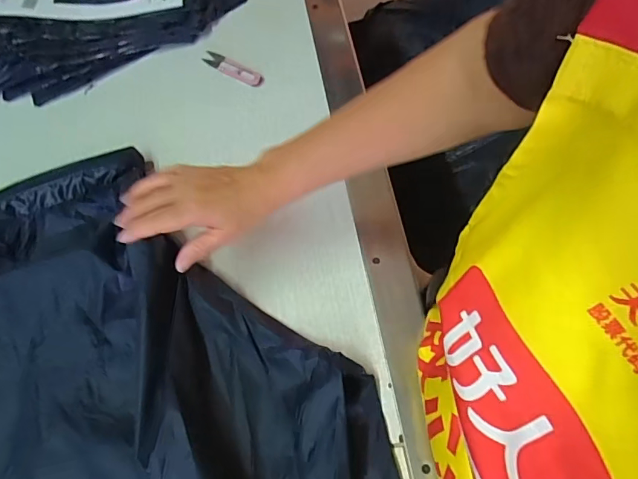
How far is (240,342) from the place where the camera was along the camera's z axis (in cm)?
44.5

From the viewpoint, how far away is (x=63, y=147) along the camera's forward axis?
61.5cm

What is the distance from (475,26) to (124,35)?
0.52 m

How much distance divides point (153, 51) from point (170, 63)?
0.114 ft

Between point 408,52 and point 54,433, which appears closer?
point 54,433

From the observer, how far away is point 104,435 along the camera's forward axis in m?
0.43

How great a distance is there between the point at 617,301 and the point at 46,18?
2.562ft

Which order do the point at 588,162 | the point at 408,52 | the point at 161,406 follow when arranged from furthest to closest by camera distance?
the point at 408,52 → the point at 161,406 → the point at 588,162

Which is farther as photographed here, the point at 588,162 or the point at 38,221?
the point at 38,221

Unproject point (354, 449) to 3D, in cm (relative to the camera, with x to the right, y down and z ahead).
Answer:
(3.2, 18.8, 41.3)

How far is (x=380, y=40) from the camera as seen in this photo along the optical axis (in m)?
1.06

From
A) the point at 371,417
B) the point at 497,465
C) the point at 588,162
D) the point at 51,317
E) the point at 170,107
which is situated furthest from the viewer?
the point at 170,107

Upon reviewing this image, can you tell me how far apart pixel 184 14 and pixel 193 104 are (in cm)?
14.6

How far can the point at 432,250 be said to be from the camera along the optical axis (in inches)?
45.84

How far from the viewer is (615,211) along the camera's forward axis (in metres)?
0.18

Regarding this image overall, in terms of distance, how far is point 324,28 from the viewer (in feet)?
2.12

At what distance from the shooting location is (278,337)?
1.486ft

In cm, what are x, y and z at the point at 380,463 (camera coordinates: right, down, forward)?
(5.5, 20.2, 41.6)

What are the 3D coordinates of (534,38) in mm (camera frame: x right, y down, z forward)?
(120, -112, 260)

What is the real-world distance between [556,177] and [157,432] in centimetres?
34.9

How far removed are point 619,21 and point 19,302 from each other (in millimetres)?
559

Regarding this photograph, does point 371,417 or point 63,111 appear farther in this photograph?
point 63,111

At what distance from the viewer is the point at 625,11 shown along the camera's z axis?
180 mm
